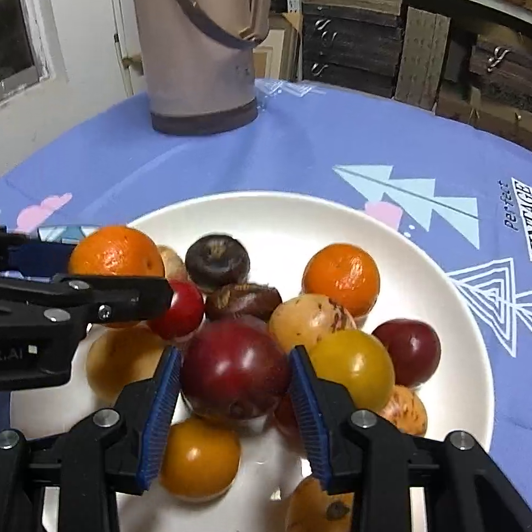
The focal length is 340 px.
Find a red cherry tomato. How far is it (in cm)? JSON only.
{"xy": [184, 315], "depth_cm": 16.7}
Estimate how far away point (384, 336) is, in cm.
15.1
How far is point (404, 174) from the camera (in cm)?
31.9
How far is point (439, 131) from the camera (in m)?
0.397
